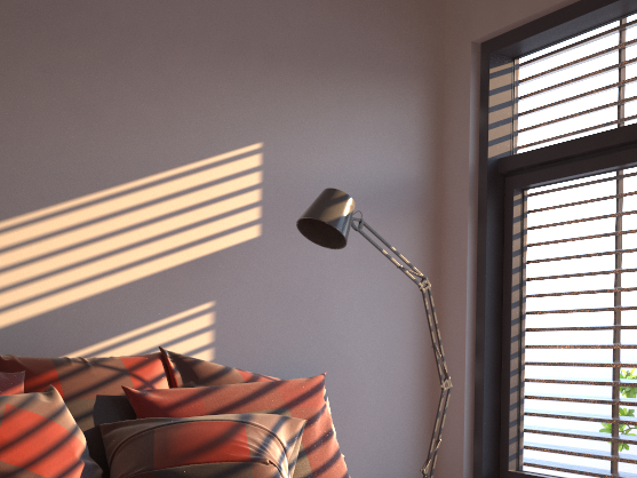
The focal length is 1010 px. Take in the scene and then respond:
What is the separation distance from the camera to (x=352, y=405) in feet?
13.8

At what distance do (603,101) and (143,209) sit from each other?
179 centimetres

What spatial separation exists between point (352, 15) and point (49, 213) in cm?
156

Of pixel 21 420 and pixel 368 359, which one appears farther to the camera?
pixel 368 359

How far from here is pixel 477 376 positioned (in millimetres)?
4287

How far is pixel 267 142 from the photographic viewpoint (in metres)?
4.14

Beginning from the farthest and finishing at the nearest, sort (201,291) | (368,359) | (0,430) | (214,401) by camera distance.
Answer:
1. (368,359)
2. (201,291)
3. (214,401)
4. (0,430)

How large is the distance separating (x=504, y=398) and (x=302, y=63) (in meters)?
1.62

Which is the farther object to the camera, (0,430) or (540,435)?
(540,435)

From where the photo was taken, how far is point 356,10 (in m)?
4.40

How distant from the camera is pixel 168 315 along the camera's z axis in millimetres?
3867

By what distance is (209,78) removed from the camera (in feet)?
13.3

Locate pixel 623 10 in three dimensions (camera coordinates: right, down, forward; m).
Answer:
(1.11, -0.82, 3.88)

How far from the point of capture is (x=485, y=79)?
4.42 m

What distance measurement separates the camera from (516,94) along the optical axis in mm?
4425

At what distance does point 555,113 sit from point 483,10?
0.55 meters

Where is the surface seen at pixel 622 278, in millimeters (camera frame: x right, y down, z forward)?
(1117, 149, 3791)

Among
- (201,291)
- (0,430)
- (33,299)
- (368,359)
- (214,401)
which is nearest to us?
(0,430)

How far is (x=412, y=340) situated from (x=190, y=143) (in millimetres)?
1280

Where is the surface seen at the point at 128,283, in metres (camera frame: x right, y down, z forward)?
(-0.72, 0.16, 3.80)

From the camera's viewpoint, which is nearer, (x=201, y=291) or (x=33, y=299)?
(x=33, y=299)

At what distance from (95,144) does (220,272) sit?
680 mm

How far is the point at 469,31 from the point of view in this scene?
176 inches
